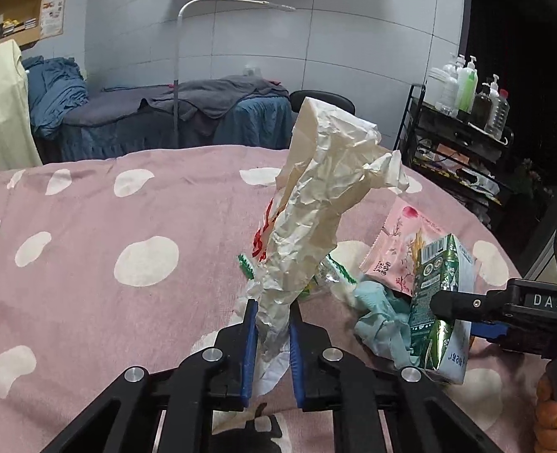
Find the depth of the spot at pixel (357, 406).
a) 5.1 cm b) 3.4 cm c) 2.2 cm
a)
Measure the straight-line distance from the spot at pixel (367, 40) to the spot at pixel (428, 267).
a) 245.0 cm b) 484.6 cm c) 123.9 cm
c)
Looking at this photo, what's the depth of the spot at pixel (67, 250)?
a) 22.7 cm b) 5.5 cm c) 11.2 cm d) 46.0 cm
a)
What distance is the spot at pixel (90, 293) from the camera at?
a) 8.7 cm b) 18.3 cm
b)
